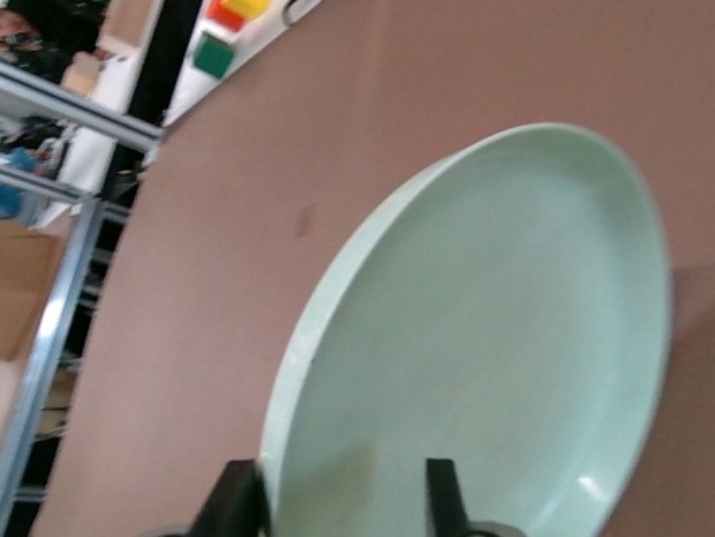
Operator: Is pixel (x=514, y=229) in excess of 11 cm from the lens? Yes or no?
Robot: yes
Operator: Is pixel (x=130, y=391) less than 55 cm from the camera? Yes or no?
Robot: no
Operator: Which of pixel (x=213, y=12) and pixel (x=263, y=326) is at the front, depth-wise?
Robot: pixel (x=263, y=326)
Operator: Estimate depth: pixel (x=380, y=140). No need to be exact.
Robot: 50 cm
